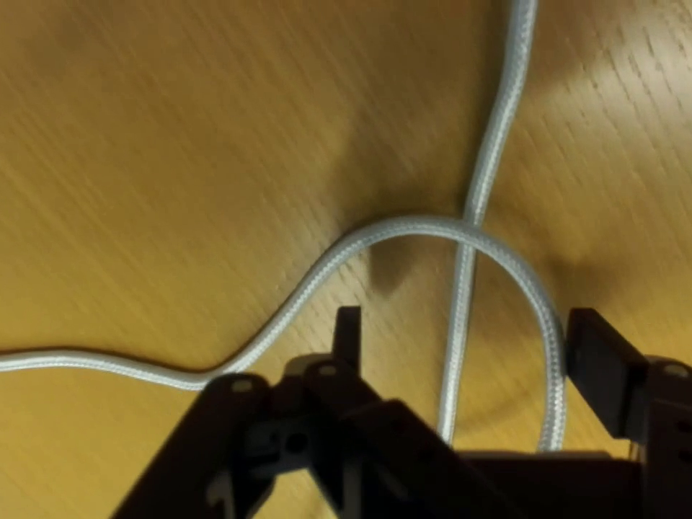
[request] Depth to the spot at pixel <293, 200>, please. Use inches.
[reply] 7.2 inches
[request] How far away from the viewer does the spot at pixel <608, 289> sit (inches)?
[reply] 6.9 inches
[request] If I'm looking through this camera, how far away is the spot at pixel <569, 86> (inches)?
[reply] 6.0 inches
[request] Could you estimate how far the spot at pixel <673, 271> is from the camera (inches)?
[reply] 6.6 inches
[request] Looking at this photo, what's the depth of the spot at pixel <11, 359> (inches)?
[reply] 9.0 inches
[request] Estimate depth: the spot at pixel <2, 219>. Use inches.
[reply] 8.1 inches
[request] Determine whether the spot at pixel <313, 274> is located at a distance greater than 5 inches from the camera.
[reply] yes
